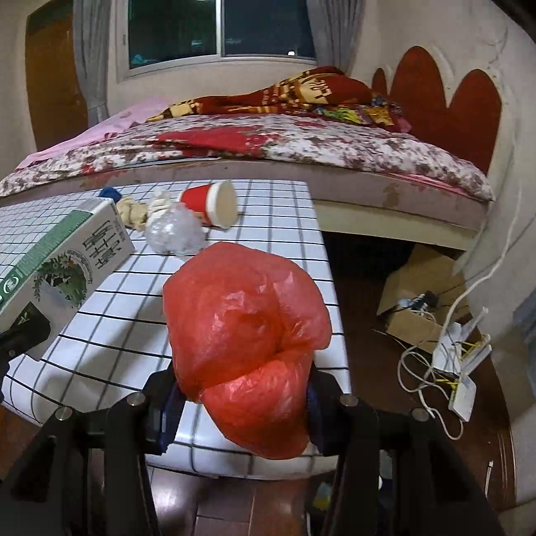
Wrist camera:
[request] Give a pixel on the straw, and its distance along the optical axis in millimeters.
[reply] not in the image
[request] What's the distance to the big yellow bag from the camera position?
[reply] not in the image
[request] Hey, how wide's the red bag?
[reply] 58 mm
